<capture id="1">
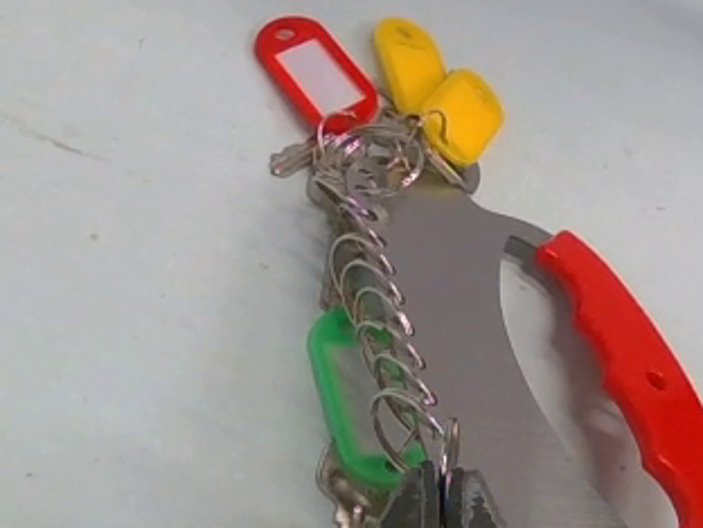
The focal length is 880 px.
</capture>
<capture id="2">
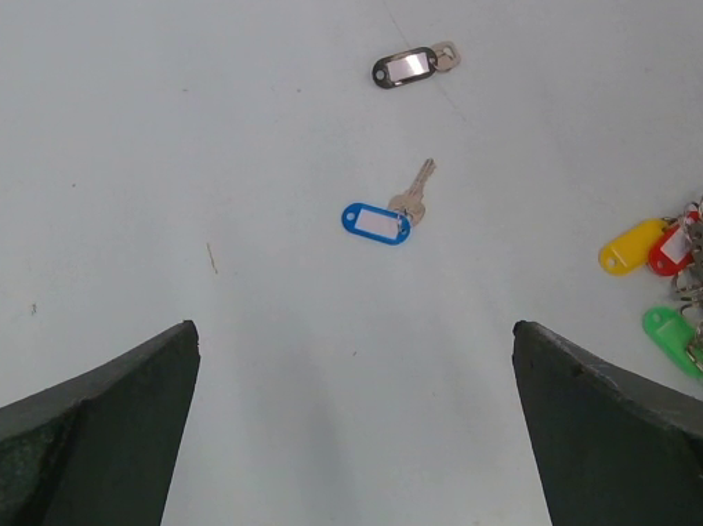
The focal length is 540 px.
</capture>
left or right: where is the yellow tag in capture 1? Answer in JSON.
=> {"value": "right"}
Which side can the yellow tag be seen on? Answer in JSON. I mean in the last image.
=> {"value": "right"}
